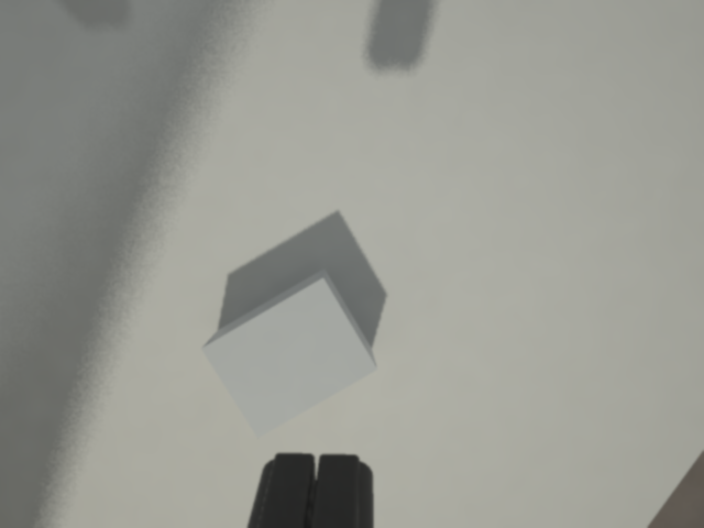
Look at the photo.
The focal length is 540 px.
In camera coordinates, pixel (226, 145) has a depth of 243 mm.
Pixel (645, 100) has a depth from the camera of 248 mm.
The camera sees pixel (146, 229) at a depth of 246 mm.
In this image, the depth of pixel (491, 319) is roughly 257 mm.
In this image, the depth of pixel (294, 361) is roughly 223 mm.
